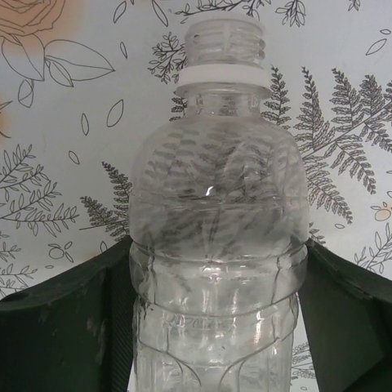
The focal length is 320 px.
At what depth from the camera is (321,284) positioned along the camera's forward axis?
0.096 meters

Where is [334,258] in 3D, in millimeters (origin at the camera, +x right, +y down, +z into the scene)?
(45, 21, 101)

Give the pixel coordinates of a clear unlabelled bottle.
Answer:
(216, 187)

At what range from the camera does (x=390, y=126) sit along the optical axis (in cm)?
13.6

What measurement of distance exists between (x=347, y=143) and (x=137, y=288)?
0.353ft

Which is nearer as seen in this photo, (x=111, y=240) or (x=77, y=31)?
(x=77, y=31)

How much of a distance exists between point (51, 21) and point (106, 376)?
0.123m

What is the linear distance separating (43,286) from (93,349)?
0.071ft

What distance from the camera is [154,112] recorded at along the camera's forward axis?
0.133 metres

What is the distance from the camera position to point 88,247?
15.6 centimetres

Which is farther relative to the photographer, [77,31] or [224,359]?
[77,31]

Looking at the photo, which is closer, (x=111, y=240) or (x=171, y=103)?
(x=171, y=103)

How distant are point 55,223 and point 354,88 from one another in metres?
0.145

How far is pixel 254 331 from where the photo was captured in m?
0.097

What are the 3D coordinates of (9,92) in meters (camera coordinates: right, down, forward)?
(-0.073, -0.041, 0.130)

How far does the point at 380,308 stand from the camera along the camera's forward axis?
6.0 cm

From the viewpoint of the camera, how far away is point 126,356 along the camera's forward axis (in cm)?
11.4

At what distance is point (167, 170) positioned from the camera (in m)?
0.094
